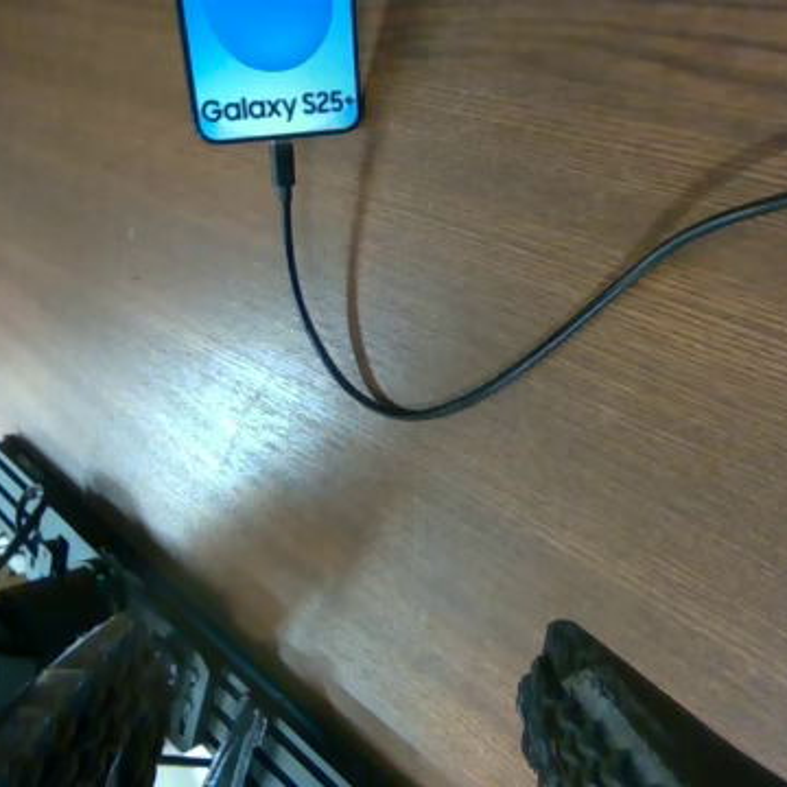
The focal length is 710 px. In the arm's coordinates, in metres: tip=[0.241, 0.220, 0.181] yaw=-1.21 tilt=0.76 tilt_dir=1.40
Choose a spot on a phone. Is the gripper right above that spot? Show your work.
Phone: at (267, 47)
Going straight down, the gripper lands at: (707, 462)
Gap right in the picture: about -0.157 m
Gap up in the picture: about 0.160 m
Picture right, in the arm's axes = (cos(yaw), sin(yaw)) = (cos(-1.21), sin(-1.21)) = (0.353, -0.936)
Picture up, in the arm's axes = (-sin(yaw), cos(yaw)) = (0.936, 0.353)
Move = gap right * picture right + gap up * picture up = -0.157 * (0.353, -0.936) + 0.160 * (0.936, 0.353) = (0.094, 0.203) m
Goal = tip + move = (0.241, 0.220) + (0.094, 0.203) = (0.335, 0.423) m
Distance to move = sqrt(0.094^2 + 0.203^2) = 0.224 m
Lined up (within 0.02 m)? 0.224 >= 0.02, so no
